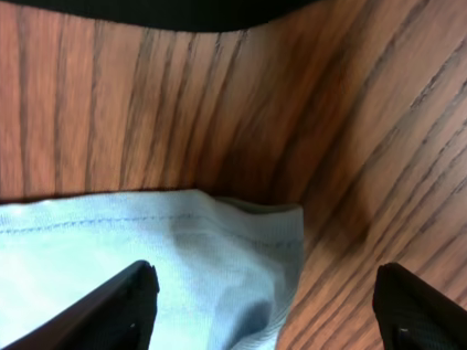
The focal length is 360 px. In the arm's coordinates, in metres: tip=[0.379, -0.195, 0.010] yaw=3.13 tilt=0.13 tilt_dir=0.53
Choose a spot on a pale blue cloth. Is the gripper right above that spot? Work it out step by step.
Pale blue cloth: pixel (27, 255)
Going straight down, the gripper lands at: (269, 246)
Error right in the image ≈ -0.085 m
Error up in the image ≈ -0.016 m
Image right, in the arm's axes = (cos(yaw), sin(yaw)) = (cos(3.13), sin(3.13)) = (-1.000, 0.012)
Image up, in the arm's axes = (-sin(yaw), cos(yaw)) = (-0.012, -1.000)
Move = error right × image right + error up × image up = -0.085 × (-1.000, 0.012) + (-0.016) × (-0.012, -1.000) = (0.085, 0.015) m
Goal = tip + move = (0.379, -0.195) + (0.085, 0.015) = (0.464, -0.180) m
Length of the move = √(0.085² + 0.015²) = 0.086 m
Lined up (within 0.02 m)? 0.086 ≥ 0.02, so no
